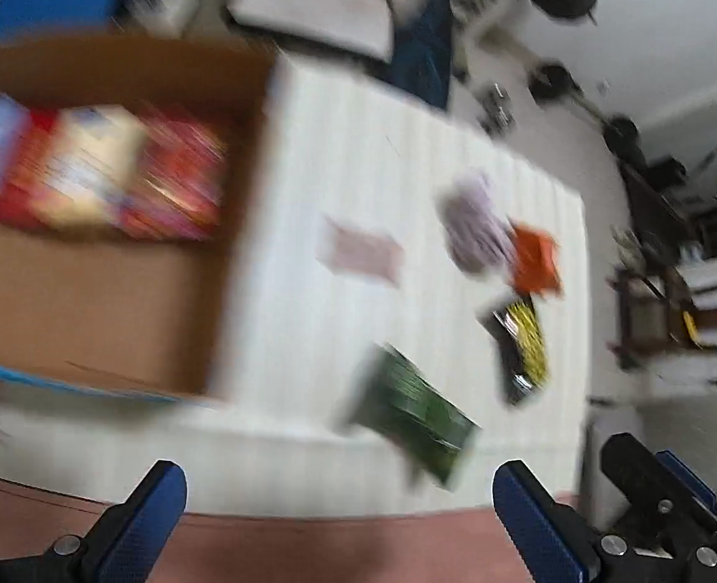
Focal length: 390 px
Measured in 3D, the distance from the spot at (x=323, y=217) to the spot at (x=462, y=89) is 160.8 cm.
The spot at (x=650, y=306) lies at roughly 187.8 cm from the camera.
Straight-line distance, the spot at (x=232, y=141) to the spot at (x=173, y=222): 8.9 cm.
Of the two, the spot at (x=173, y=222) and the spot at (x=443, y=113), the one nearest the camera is the spot at (x=173, y=222).
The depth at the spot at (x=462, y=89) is 157.8 cm.
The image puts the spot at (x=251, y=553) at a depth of 25.9 cm.
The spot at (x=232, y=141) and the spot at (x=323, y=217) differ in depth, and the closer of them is the spot at (x=232, y=141).
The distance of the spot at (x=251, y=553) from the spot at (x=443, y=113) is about 145.8 cm.
